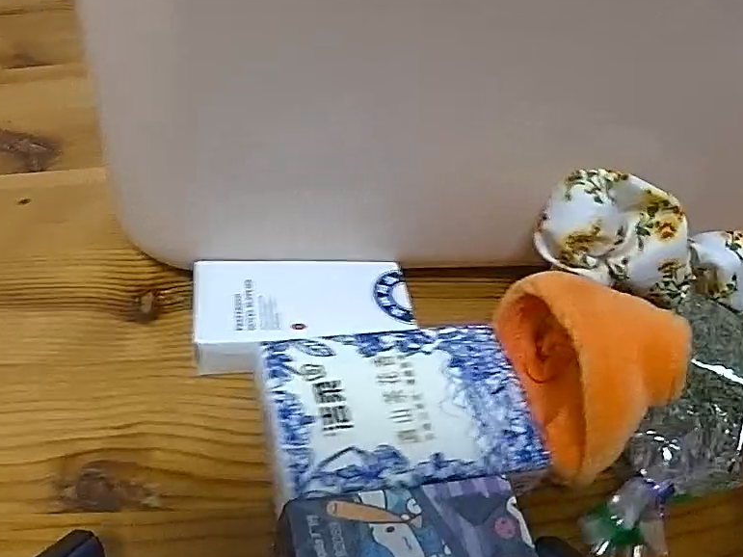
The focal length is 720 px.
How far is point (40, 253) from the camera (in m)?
0.222
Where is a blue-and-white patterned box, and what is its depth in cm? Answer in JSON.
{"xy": [410, 405], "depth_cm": 16.7}
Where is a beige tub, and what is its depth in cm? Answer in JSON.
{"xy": [356, 39], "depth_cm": 14.9}
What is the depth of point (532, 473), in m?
0.161
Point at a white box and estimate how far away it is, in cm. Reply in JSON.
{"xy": [249, 305], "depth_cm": 19.3}
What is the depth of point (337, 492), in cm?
15.0
